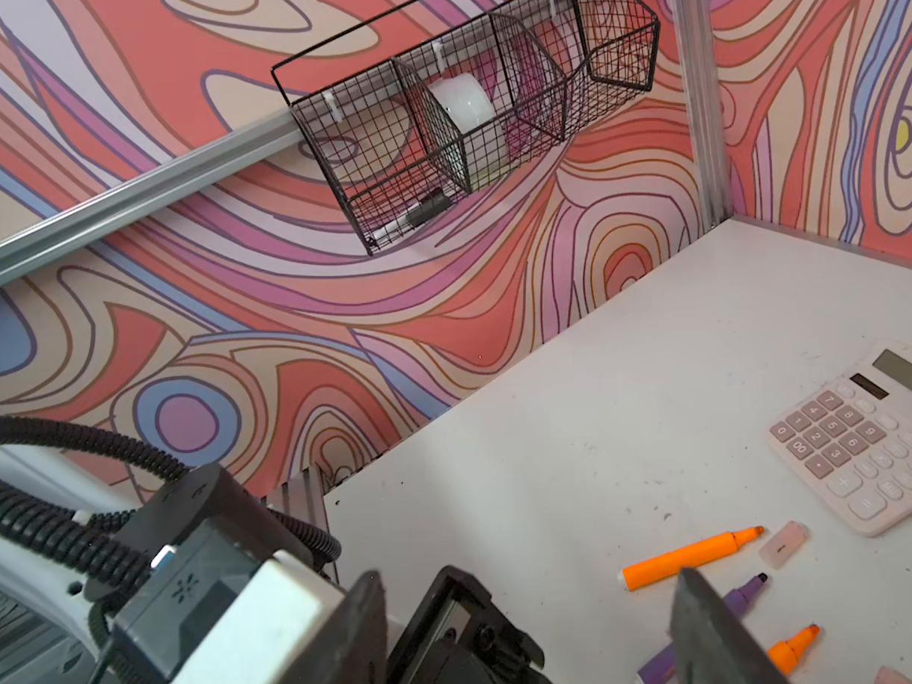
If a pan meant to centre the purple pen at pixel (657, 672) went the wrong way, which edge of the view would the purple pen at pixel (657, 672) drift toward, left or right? Right
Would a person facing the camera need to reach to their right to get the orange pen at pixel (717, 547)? No
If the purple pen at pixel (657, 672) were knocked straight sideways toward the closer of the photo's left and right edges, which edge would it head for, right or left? Right
